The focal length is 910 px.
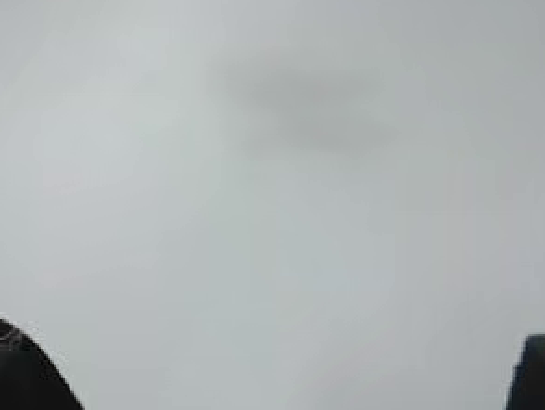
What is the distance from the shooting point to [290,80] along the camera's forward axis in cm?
32.5

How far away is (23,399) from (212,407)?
20.7 cm

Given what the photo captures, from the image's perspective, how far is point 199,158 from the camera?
12.81 inches

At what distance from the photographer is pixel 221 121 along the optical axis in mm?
325

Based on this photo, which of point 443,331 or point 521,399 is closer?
point 521,399

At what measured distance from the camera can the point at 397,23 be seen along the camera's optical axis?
323 mm

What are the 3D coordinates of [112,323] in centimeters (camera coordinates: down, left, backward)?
(4.2, 5.7, -32.4)

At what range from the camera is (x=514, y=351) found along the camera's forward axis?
1.030 ft

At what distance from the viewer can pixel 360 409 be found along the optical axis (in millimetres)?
316

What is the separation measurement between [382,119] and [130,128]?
0.296 ft

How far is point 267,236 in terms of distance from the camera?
322 millimetres

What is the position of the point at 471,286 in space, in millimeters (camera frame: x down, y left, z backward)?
(28, -70, -316)

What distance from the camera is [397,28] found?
12.72 inches

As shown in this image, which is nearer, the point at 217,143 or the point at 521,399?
the point at 521,399

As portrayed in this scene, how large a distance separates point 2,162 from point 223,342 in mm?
102

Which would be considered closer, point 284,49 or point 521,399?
point 521,399

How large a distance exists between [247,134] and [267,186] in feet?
0.066

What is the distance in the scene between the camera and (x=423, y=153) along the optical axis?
32.0 cm

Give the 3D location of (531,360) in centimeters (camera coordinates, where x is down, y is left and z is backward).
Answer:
(1.9, -3.2, -11.2)

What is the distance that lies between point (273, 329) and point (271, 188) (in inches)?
1.97
